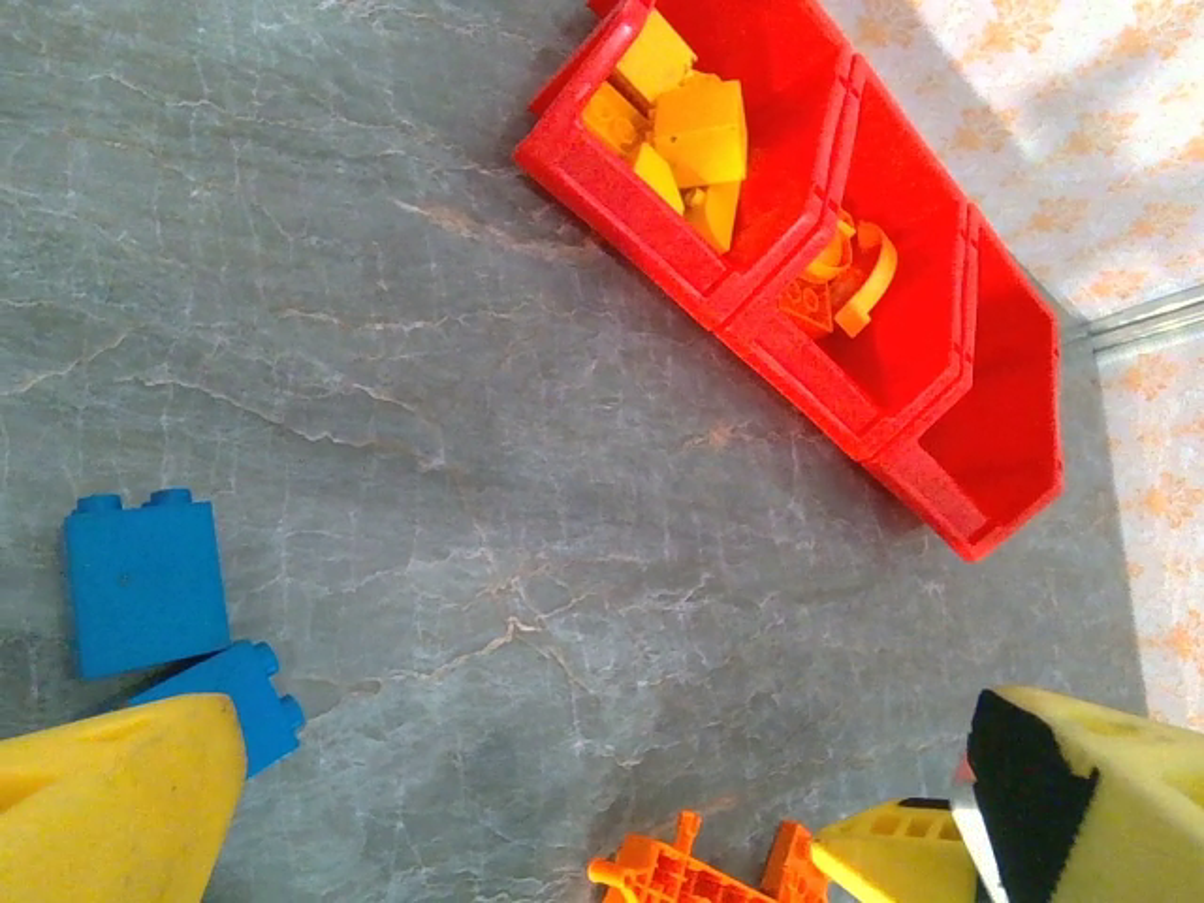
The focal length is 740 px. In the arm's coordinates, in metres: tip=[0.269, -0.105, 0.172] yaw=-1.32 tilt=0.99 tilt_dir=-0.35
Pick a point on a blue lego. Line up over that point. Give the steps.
Blue lego: pixel (143, 569)
Where the gripper would land: (273, 708)
Offset right in the picture: about -0.035 m
Offset up in the picture: about 0.033 m
Picture right, in the arm's axes = (cos(yaw), sin(yaw)) = (cos(-1.32), sin(-1.32)) = (0.248, -0.969)
Picture up, in the arm's axes = (-sin(yaw), cos(yaw)) = (0.969, 0.248)
Move = offset right * picture right + offset up * picture up = -0.035 * (0.248, -0.969) + 0.033 * (0.969, 0.248) = (0.023, 0.042) m
Goal = tip + move = (0.269, -0.105) + (0.023, 0.042) = (0.292, -0.063) m
Length of the move = sqrt(0.023^2 + 0.042^2) = 0.048 m
Already lined up (within 0.02 m)? 0.048 >= 0.02, so no
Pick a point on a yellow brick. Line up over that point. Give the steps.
Yellow brick: pixel (700, 130)
Where the gripper would land: (273, 708)
Offset right in the picture: about 0.150 m
Offset up in the picture: about 0.247 m
Picture right, in the arm's axes = (cos(yaw), sin(yaw)) = (cos(-1.32), sin(-1.32)) = (0.248, -0.969)
Picture up, in the arm's axes = (-sin(yaw), cos(yaw)) = (0.969, 0.248)
Move = offset right * picture right + offset up * picture up = 0.150 * (0.248, -0.969) + 0.247 * (0.969, 0.248) = (0.277, -0.084) m
Goal = tip + move = (0.269, -0.105) + (0.277, -0.084) = (0.546, -0.189) m
Length of the move = sqrt(0.277^2 + (-0.084)^2) = 0.289 m
Already lined up (within 0.02 m)? 0.289 >= 0.02, so no
